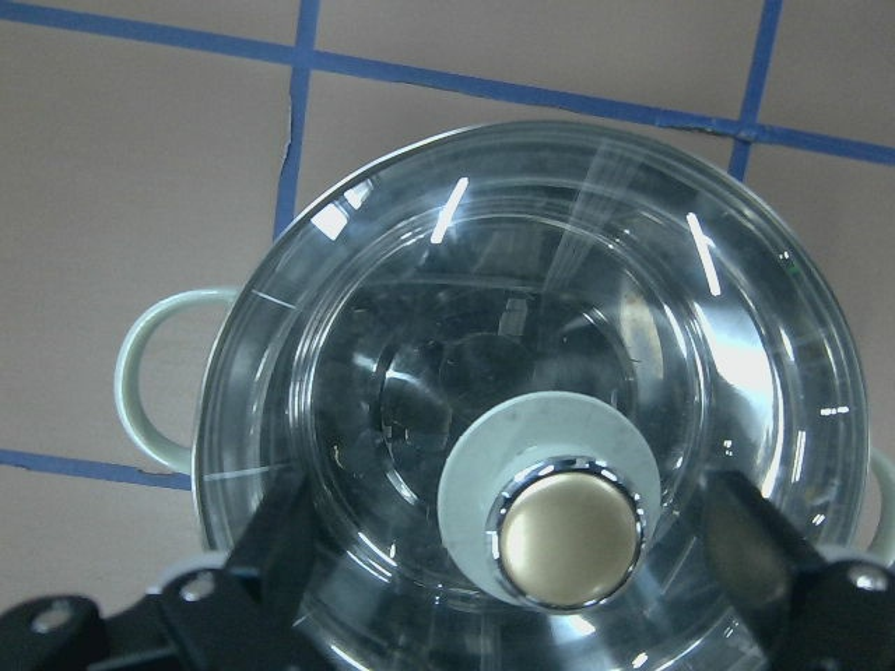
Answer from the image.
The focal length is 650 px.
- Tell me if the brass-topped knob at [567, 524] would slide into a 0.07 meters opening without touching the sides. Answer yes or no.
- Yes.
